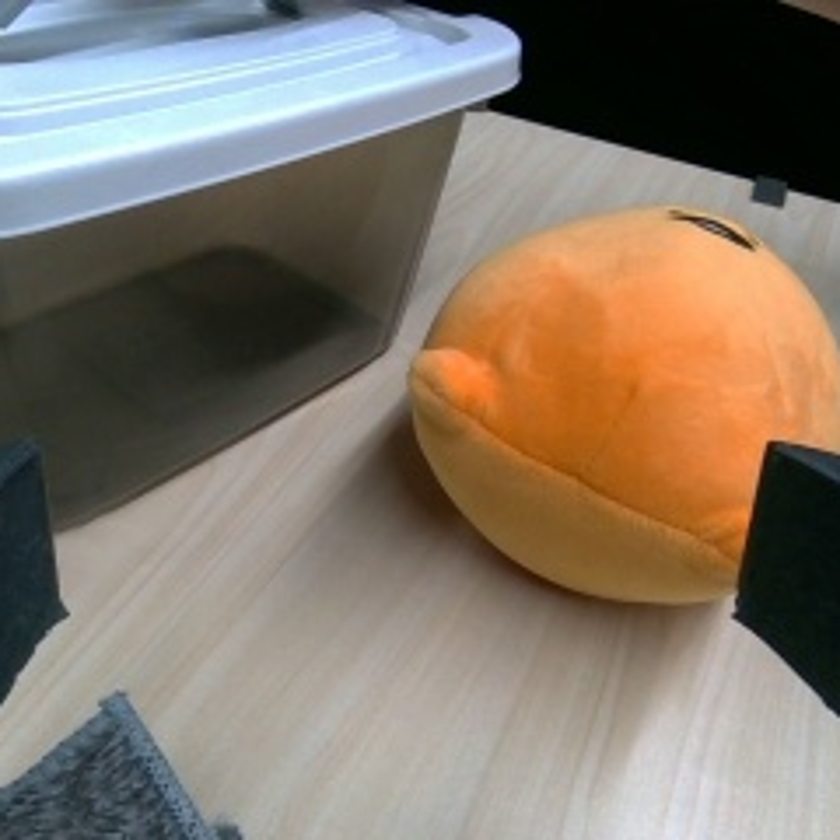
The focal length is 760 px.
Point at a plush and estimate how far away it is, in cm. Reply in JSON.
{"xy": [631, 355], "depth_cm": 19.5}
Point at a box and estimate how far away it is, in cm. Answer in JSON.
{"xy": [99, 197], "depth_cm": 17.1}
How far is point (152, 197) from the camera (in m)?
0.181
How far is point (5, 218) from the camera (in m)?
0.157
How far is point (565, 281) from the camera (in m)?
0.213
